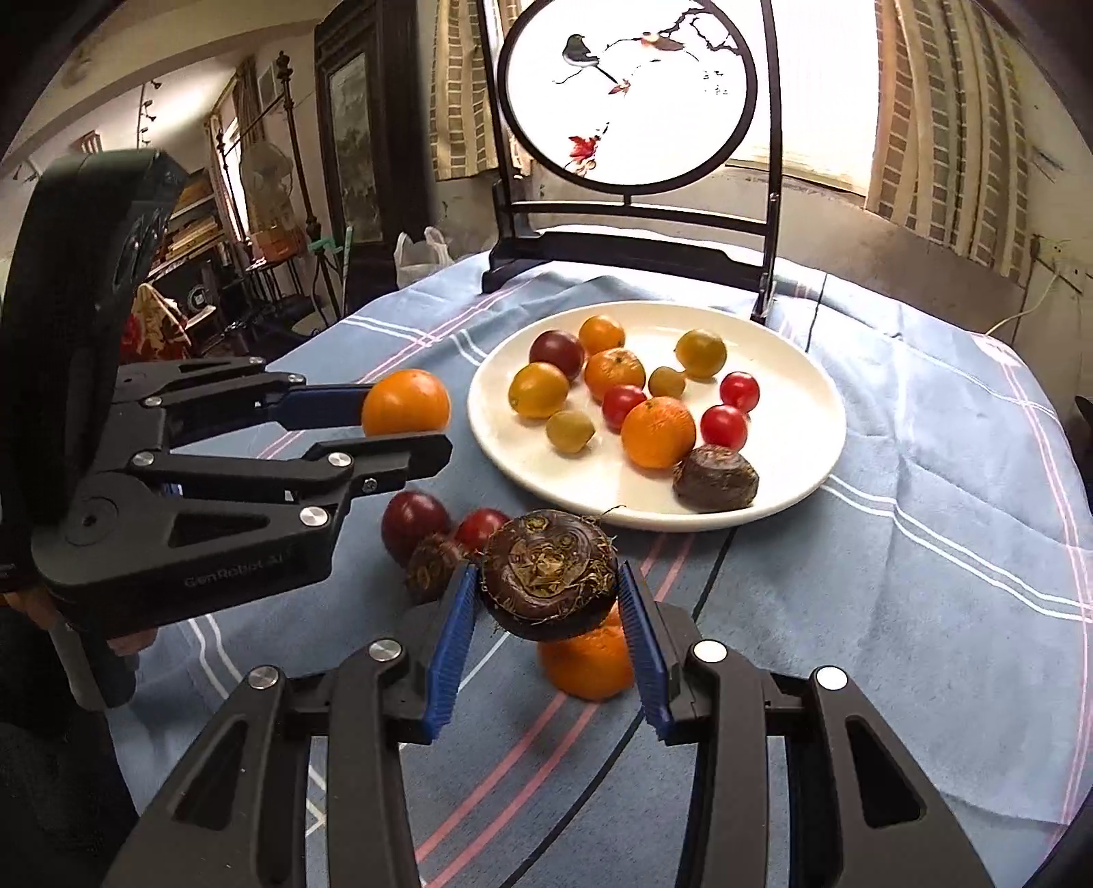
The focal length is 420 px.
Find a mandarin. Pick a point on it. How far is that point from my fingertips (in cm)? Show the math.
Where the fingertips would meet: at (553, 580), depth ≈ 12.9 cm
Mandarin: at (658, 429), depth ≈ 22.2 cm
Forward = object depth - fingertip depth = 22.2 - 12.9 = 9.3 cm
Right of the fingertips ≈ 5.8 cm
Down from the fingertips ≈ -5.5 cm
Total distance = √(forward² + right² + down²) = √(9.3² + 5.8² + (-5.5)²) = 12.3 cm
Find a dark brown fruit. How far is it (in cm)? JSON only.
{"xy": [548, 565], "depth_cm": 11.3}
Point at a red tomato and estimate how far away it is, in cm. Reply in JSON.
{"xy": [738, 386], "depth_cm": 26.0}
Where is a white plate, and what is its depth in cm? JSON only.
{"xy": [798, 421], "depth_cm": 25.3}
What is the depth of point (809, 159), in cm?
67.5
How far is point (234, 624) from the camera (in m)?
0.181
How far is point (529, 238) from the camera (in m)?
0.516
